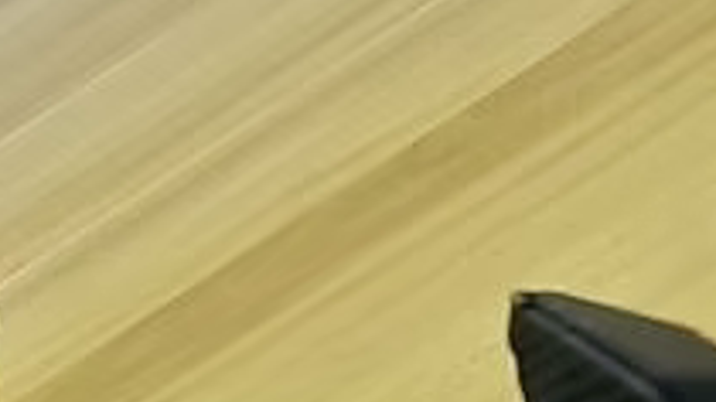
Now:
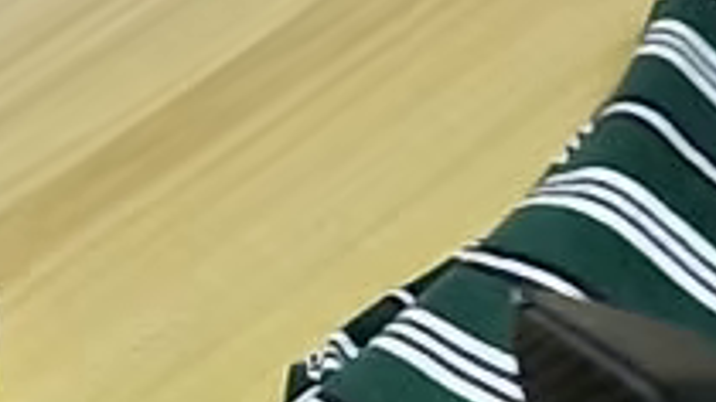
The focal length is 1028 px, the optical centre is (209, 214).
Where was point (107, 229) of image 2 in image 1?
[414, 240]
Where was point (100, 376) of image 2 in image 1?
[430, 389]
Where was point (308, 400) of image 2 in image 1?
out of view
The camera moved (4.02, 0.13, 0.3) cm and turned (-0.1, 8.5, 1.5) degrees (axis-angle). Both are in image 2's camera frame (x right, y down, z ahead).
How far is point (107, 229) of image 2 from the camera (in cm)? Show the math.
Same point in image 1: (414, 240)
Lens distortion: small
Without the rotation = (414, 240) rotated by (0.1, -8.5, -1.5) degrees = (259, 234)
Parallax in x = 259 - 107 = 152 px
Pixels from centre = 259 - 209 = 50 px
Depth = (focal length * move right - pixels from centre * move ahead) / parallax = (1028 * 4.02 - 50 * 0.3) / 152 = (4132.56 - 15) / 152 = 4117.56 / 152 = 27.1 cm
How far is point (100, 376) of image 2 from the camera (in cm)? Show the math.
Same point in image 1: (430, 389)
Lens distortion: small
Without the rotation = (430, 389) rotated by (0.1, -8.5, -1.5) degrees = (279, 380)
Parallax in x = 279 - 100 = 179 px
Pixels from centre = 279 - 209 = 70 px
Depth = (focal length * move right - pixels from centre * move ahead) / parallax = (1028 * 4.02 - 70 * 0.3) / 179 = (4132.56 - 21) / 179 = 4111.56 / 179 = 23.0 cm
